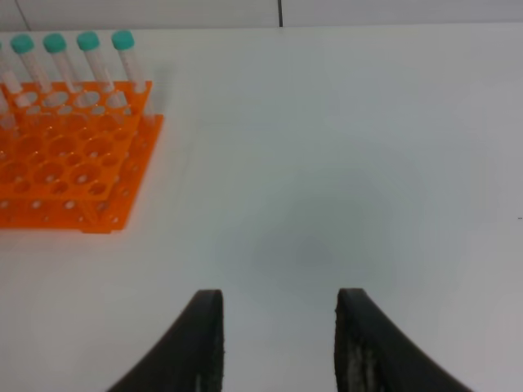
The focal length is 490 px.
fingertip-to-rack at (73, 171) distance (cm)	37.2
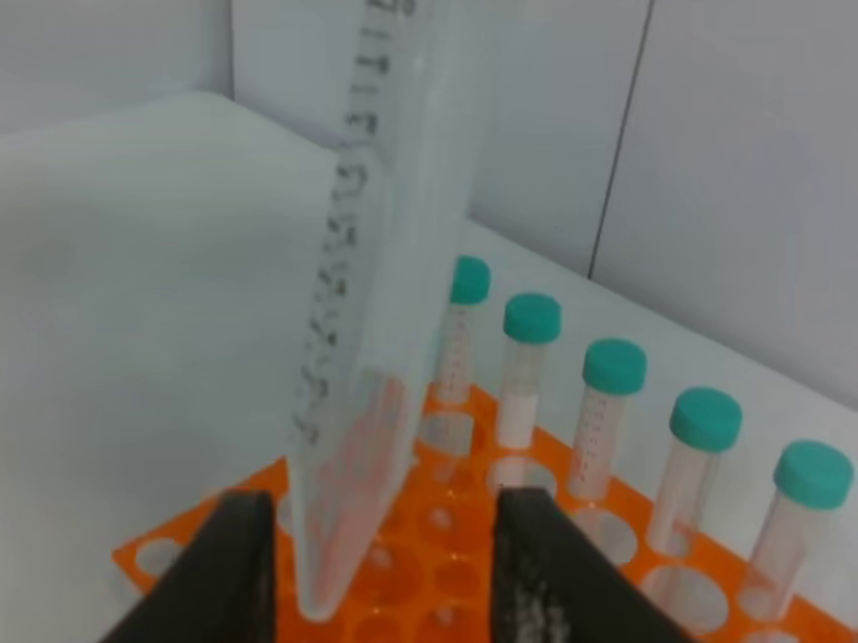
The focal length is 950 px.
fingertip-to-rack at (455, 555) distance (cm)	22.3
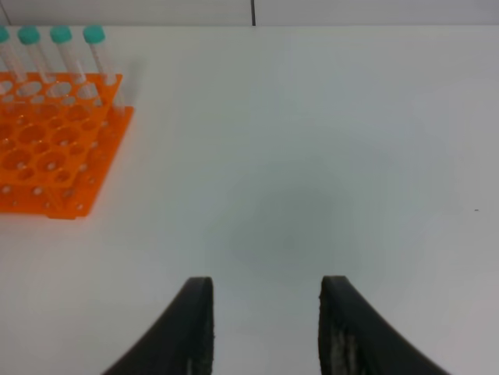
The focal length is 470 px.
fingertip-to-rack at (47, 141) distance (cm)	39.7
